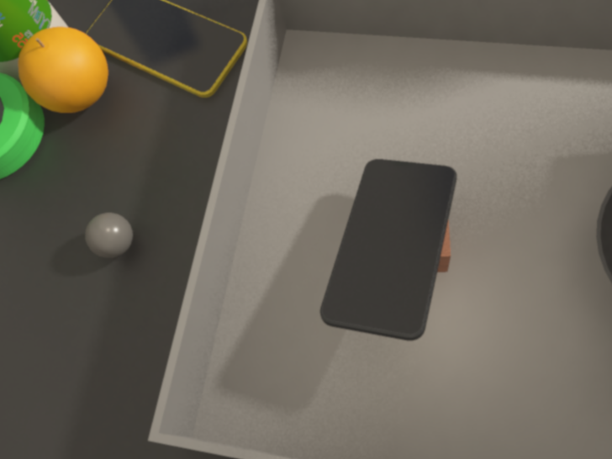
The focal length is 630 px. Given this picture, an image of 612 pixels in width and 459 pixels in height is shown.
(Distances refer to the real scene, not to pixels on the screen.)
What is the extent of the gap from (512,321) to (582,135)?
17.6 cm

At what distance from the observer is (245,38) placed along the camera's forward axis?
2.044ft

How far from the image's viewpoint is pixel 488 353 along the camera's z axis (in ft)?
1.597

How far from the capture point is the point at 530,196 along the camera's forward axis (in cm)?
52.6

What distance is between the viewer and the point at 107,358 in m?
0.536

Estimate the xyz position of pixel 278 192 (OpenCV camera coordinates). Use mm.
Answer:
(-24, -33, 562)

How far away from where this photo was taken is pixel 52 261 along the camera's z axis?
576mm

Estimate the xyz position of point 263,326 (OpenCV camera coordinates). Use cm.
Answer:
(-3.5, 8.0, 52.1)

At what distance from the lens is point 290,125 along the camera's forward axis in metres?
0.585

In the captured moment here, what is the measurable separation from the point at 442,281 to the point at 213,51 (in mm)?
315

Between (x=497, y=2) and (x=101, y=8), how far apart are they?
405mm

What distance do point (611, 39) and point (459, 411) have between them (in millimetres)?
347

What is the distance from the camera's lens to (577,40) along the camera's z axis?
1.835ft

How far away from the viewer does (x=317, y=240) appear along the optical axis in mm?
541

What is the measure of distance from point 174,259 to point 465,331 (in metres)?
0.255

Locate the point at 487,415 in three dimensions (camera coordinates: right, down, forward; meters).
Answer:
(0.136, 0.140, 0.471)

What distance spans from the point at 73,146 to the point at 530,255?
0.433 m

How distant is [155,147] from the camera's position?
60.2 centimetres
